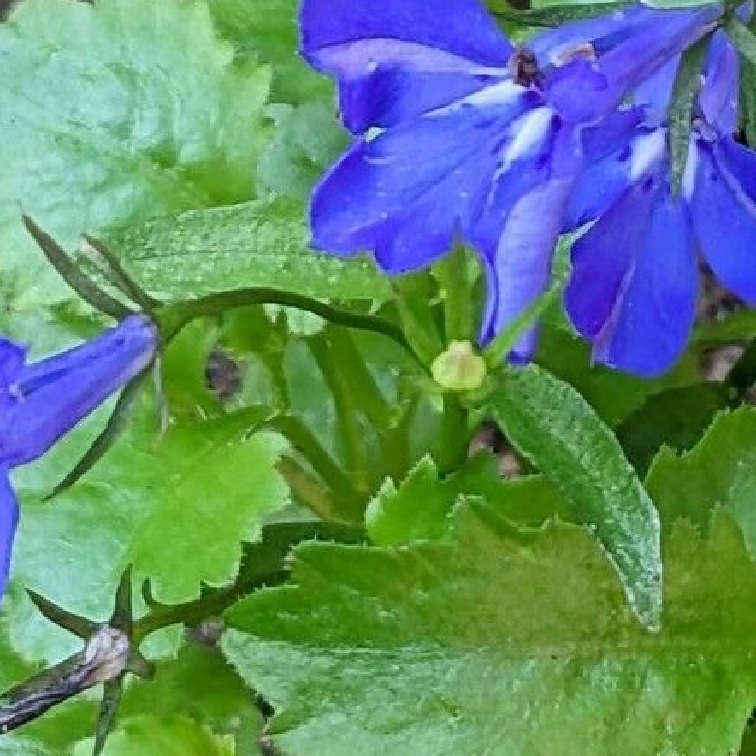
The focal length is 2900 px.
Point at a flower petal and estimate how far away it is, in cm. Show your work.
Position in the image: (525, 224)
Endpoints: (488, 341), (549, 113)
Apparent size = √((549 − 488)² + (341 − 113)²) = 236 px
True size ≈ 1.0 cm
Distance from the camera = focal length × true size / apparent size = 2900 × 1.0 / 236 = 12.3 cm
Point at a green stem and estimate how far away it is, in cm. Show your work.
Position in the image: (281, 300)
Endpoints: (165, 308), (402, 332)
Apparent size = √((402 − 165)² + (332 − 308)²) = 238 px
True size ≈ 1.1 cm
Distance from the camera = focal length × true size / apparent size = 2900 × 1.1 / 238 = 13.4 cm
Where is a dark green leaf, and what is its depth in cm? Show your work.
Position in the image: (585, 476)
Endpoints: (513, 370), (657, 623)
Apparent size = √((657 − 513)² + (623 − 370)²) = 291 px
True size ≈ 1.4 cm
Distance from the camera = focal length × true size / apparent size = 2900 × 1.4 / 291 = 14.0 cm
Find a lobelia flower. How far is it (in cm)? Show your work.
Position in the image: (460, 120)
Endpoints: (303, 55), (580, 158)
Apparent size = √((580 − 303)² + (158 − 55)²) = 296 px
True size ≈ 1.3 cm
Distance from the camera = focal length × true size / apparent size = 2900 × 1.3 / 296 = 12.7 cm
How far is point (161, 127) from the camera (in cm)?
16.6
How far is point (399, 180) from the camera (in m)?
0.130
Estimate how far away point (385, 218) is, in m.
0.130
